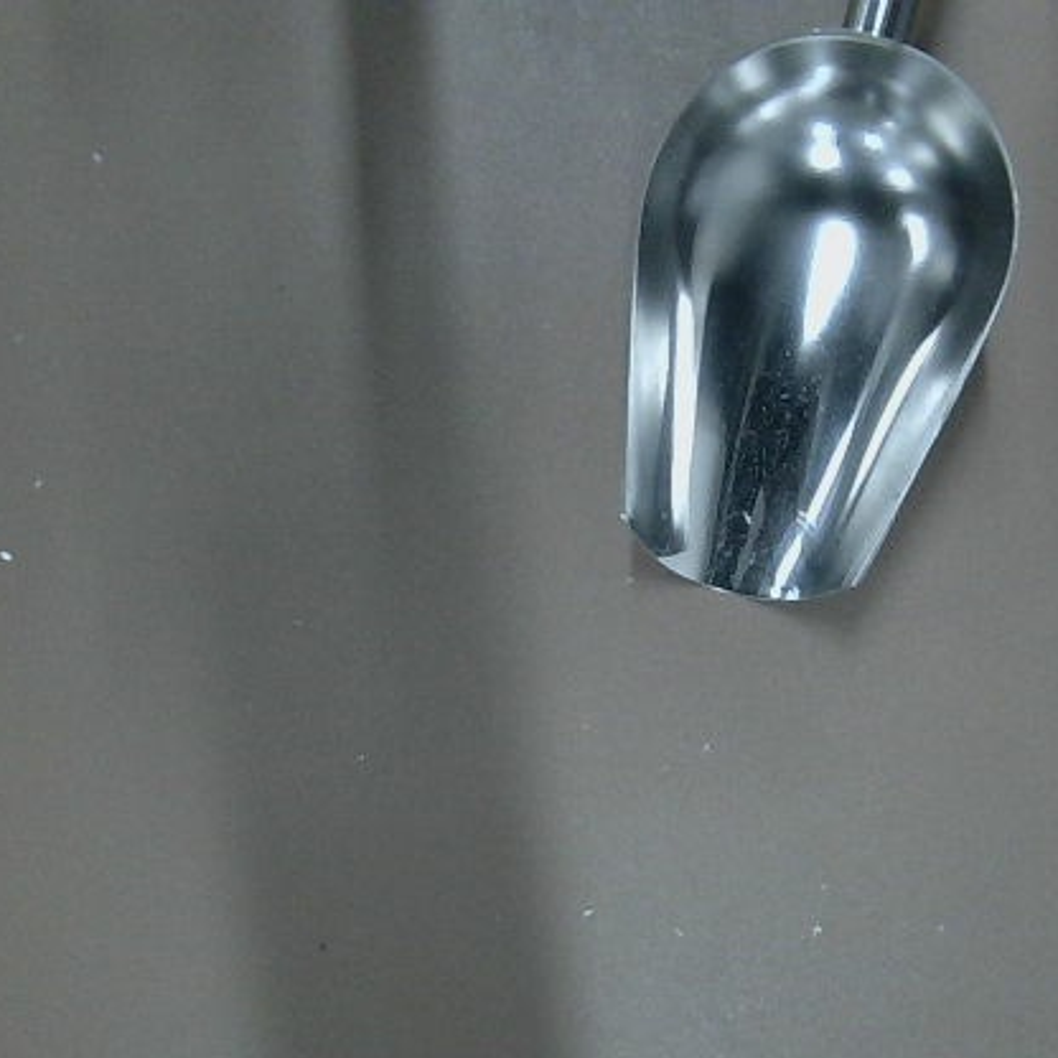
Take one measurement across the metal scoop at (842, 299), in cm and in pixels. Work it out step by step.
True span ≈ 9.2 cm
Opposite edges: (638, 282), (993, 313)
Span in pixels = sqrt((993 - 638)^2 + (313 - 282)^2) = 356 px
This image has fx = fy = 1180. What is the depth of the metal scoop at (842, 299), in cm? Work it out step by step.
Distance from the camera = focal length * true span / span in pixels = 1180 * 9.2 / 356 = 30.5 cm
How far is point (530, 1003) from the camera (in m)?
0.346
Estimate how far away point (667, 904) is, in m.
0.344
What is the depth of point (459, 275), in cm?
33.7
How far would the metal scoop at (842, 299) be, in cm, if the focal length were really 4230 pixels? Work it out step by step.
Distance from the camera = focal length * true span / span in pixels = 4230 * 9.2 / 356 = 109.3 cm
